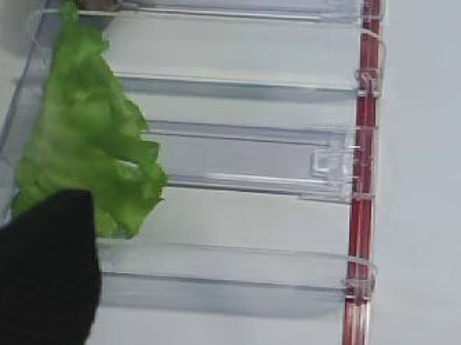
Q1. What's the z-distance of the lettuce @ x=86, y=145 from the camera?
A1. 27.9 cm.

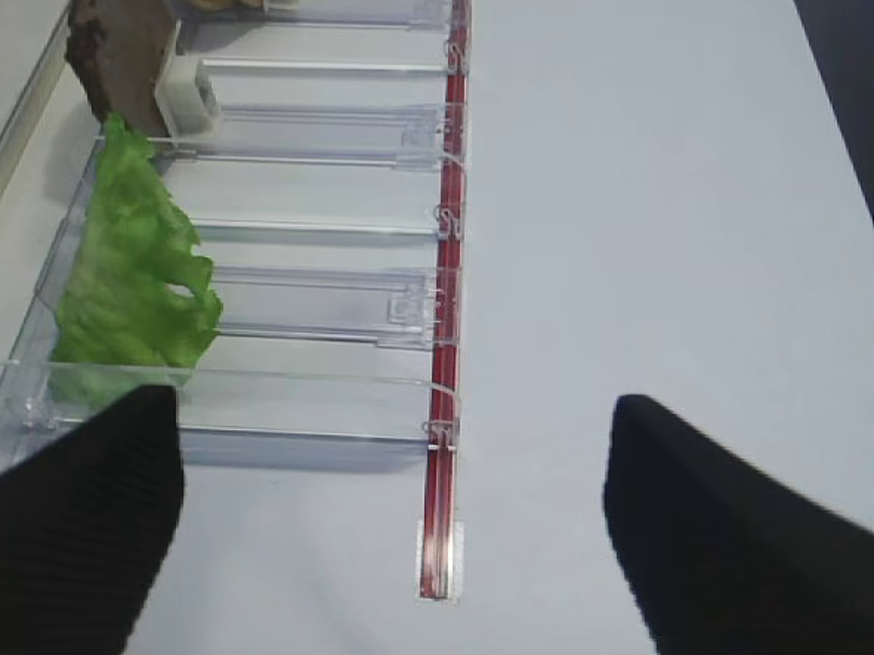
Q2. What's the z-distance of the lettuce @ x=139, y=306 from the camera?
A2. 27.2 cm.

